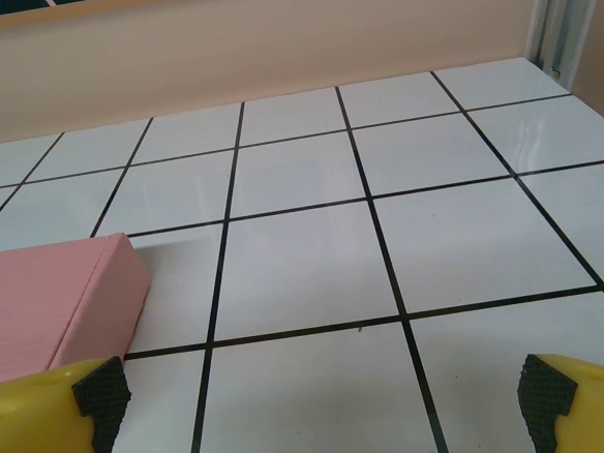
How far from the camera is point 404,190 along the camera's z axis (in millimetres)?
280

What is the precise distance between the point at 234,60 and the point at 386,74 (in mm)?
169

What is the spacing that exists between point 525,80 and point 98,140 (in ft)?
1.39

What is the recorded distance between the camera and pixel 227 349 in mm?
207

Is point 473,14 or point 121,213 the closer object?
point 121,213

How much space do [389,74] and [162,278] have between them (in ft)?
1.12

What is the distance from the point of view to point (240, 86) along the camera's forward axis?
46.1cm

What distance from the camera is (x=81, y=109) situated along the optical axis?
0.47m

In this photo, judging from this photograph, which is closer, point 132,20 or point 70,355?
point 70,355

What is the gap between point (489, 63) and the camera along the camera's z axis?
1.359 ft

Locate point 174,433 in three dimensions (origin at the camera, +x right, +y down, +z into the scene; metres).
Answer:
(-0.056, 0.090, 0.178)

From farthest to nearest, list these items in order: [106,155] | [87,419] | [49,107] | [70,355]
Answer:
1. [49,107]
2. [106,155]
3. [70,355]
4. [87,419]

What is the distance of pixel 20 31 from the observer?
1.376 ft

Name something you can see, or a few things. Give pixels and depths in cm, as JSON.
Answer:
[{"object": "pink paper box", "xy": [44, 307], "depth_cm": 18.9}]

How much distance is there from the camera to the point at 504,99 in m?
0.35

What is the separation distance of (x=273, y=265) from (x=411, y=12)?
1.082 feet

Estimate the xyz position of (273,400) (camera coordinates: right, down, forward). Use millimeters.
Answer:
(-13, 78, 182)

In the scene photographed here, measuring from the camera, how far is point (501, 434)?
156 mm
